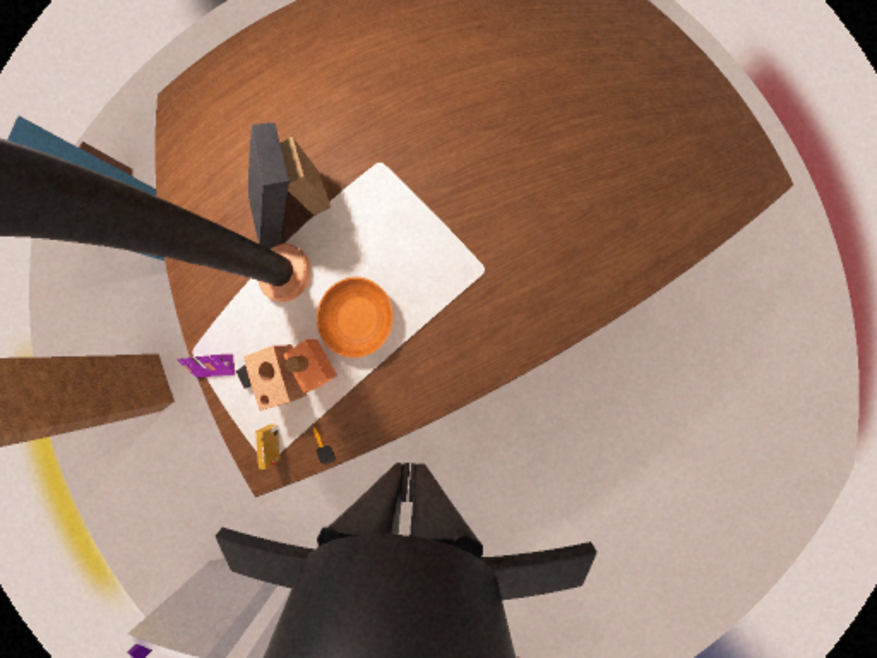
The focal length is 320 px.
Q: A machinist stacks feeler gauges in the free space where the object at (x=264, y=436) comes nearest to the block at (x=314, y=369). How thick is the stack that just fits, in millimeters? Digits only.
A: 96
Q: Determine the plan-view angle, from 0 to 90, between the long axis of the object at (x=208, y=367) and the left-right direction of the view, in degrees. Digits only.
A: 6
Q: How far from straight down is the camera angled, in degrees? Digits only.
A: 2
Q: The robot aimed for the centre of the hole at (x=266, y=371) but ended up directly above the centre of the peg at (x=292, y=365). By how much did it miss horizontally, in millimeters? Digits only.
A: 52
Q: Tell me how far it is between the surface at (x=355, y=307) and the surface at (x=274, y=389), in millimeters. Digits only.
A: 165
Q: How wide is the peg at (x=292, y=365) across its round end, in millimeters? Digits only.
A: 21
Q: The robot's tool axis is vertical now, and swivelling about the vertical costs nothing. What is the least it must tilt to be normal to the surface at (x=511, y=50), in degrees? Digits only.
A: 0
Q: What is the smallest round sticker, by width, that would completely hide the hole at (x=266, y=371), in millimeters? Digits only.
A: 28
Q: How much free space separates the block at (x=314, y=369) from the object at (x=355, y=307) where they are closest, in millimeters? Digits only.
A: 15
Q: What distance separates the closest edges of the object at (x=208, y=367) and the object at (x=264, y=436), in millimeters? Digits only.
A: 104
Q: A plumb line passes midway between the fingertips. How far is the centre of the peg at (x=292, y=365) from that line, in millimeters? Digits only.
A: 183
